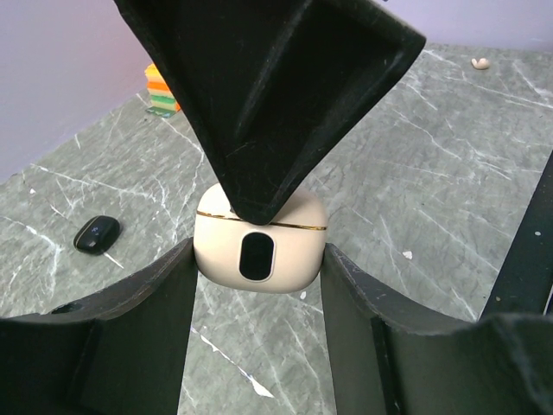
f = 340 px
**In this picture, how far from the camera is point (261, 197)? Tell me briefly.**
Around 0.112 m.

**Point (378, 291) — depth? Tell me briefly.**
Estimated at 0.090 m.

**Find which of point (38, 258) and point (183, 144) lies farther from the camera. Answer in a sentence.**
It's point (183, 144).

